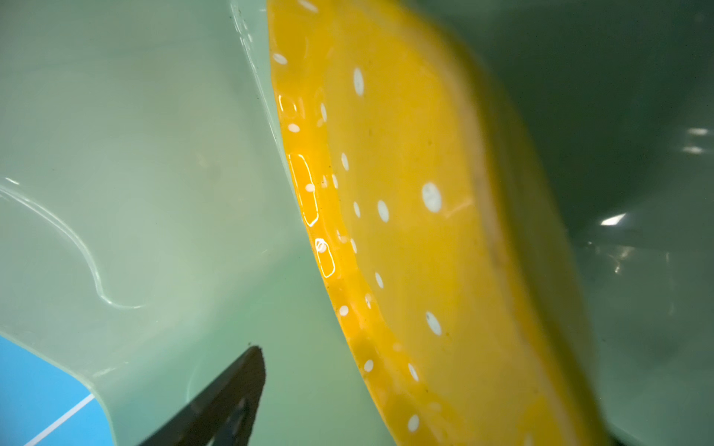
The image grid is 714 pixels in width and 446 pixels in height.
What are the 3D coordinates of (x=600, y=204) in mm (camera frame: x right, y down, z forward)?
(74, -4, 83)

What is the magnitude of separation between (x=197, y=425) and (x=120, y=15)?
191mm

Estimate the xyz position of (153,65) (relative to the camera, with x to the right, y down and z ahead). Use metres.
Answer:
(-0.135, -0.085, 0.150)

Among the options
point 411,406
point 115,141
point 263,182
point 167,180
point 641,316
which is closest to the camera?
point 641,316

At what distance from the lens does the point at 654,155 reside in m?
0.069

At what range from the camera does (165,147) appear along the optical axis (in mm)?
165

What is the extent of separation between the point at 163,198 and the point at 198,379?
118mm

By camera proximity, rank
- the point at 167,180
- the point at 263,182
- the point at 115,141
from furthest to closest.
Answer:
the point at 263,182 → the point at 167,180 → the point at 115,141

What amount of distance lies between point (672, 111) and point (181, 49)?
231mm

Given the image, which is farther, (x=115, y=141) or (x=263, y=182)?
(x=263, y=182)

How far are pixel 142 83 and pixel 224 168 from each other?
6.3 centimetres

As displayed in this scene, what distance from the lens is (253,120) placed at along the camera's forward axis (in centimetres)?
19.7

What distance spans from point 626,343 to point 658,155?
0.076 metres

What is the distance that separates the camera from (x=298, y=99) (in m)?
0.137

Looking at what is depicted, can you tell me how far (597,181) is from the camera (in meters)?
0.081

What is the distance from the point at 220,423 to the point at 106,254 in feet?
0.530

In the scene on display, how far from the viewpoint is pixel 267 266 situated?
224mm

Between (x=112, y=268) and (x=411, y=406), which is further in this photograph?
(x=112, y=268)

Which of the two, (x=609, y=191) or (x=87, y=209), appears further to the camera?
(x=87, y=209)

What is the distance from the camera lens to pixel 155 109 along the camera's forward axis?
0.512 ft

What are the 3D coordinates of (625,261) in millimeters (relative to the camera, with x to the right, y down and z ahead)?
(86, 15, 87)

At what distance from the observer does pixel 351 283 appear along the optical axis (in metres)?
0.165

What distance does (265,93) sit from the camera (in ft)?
0.630
